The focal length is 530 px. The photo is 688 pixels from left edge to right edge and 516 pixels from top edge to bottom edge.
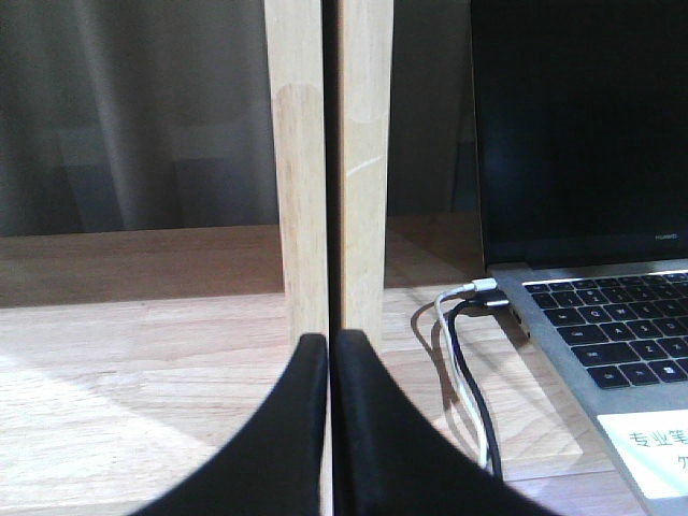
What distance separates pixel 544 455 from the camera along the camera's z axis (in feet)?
0.951

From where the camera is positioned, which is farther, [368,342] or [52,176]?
[52,176]

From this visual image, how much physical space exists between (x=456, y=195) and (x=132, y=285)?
0.382 m

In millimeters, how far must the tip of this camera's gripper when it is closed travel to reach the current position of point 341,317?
89

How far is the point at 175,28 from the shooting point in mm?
532

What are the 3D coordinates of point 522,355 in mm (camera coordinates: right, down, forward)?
(127, 79, 355)

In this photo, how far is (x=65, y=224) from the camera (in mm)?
628

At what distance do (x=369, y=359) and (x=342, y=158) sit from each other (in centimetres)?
9.4

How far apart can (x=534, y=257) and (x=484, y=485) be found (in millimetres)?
396

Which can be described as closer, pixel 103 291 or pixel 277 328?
pixel 277 328

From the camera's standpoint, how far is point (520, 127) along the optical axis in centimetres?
42.5

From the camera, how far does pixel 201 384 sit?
13.12 inches

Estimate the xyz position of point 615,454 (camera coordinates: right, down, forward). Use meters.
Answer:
(0.145, 0.112, 0.275)

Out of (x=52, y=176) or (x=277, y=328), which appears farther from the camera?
(x=52, y=176)

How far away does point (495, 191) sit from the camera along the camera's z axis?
42.7cm

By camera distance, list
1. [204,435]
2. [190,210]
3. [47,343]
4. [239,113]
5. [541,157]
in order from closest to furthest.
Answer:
[204,435], [47,343], [541,157], [239,113], [190,210]

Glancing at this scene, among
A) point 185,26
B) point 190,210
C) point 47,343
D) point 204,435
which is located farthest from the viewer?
point 190,210

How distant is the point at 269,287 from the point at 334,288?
0.234 metres

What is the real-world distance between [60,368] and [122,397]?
0.056 metres

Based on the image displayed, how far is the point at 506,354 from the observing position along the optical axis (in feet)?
1.171

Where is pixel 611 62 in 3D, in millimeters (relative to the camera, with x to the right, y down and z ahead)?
(220, -137, 423)

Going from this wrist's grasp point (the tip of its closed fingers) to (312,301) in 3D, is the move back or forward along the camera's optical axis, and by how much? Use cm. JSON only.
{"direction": "forward", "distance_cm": 8.2}

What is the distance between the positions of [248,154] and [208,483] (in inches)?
21.85

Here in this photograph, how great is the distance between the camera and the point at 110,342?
37.1cm

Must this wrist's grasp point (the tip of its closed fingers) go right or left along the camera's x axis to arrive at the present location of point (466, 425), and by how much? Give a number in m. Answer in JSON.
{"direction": "right", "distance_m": 0.076}

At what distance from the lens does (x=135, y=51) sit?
0.537 meters

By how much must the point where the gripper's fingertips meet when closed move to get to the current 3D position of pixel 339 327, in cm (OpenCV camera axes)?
(0.2, 0.7, 9.5)
